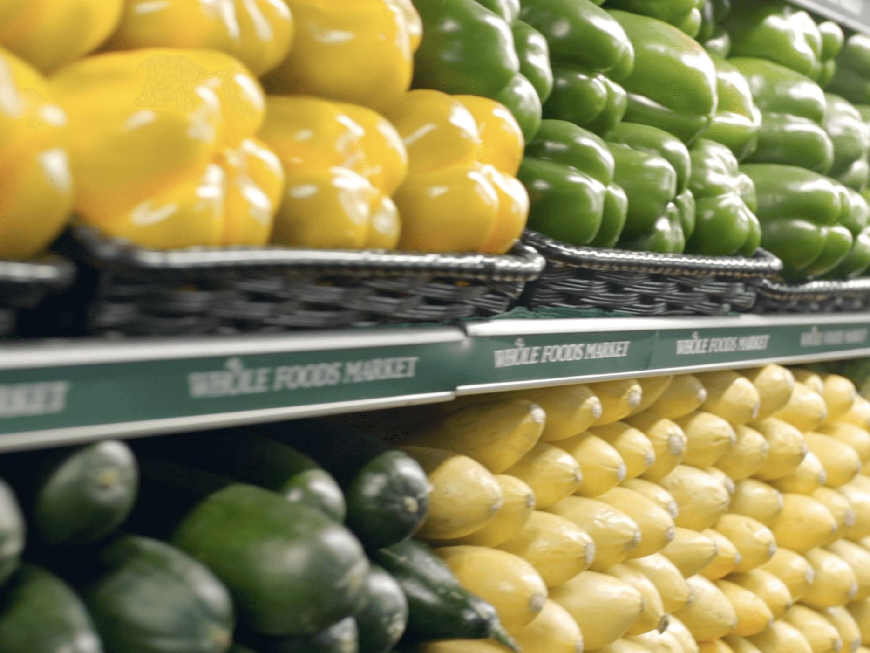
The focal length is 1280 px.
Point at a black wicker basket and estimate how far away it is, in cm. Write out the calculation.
Position in the image: (286, 286)
Opposite edges: (86, 286), (537, 275)
Span in the image = sqrt((537 - 86)^2 + (286 - 275)^2) = 451 px
Real span ≈ 20.2 cm
Depth = focal length * real span / span in the image = 1280 * 20.2 / 451 = 57.3 cm
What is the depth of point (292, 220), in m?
0.61
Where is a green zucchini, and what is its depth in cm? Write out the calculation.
Position in the image: (255, 548)
Opposite edges: (141, 480), (356, 604)
Span in the image = sqrt((356 - 141)^2 + (604 - 480)^2) = 248 px
Real span ≈ 11.2 cm
Depth = focal length * real span / span in the image = 1280 * 11.2 / 248 = 57.8 cm
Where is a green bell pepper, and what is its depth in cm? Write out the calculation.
Position in the image: (668, 78)
Opposite edges: (638, 15), (694, 138)
Span in the image = sqrt((694 - 638)^2 + (138 - 15)^2) = 135 px
Real span ≈ 9.8 cm
Depth = focal length * real span / span in the image = 1280 * 9.8 / 135 = 92.9 cm
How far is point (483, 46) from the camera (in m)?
0.74
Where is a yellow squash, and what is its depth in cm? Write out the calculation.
Position in the image: (485, 433)
Opposite edges: (393, 440), (542, 427)
Span in the image = sqrt((542 - 393)^2 + (440 - 427)^2) = 150 px
Real span ≈ 9.0 cm
Depth = focal length * real span / span in the image = 1280 * 9.0 / 150 = 76.8 cm
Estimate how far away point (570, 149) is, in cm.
80.9
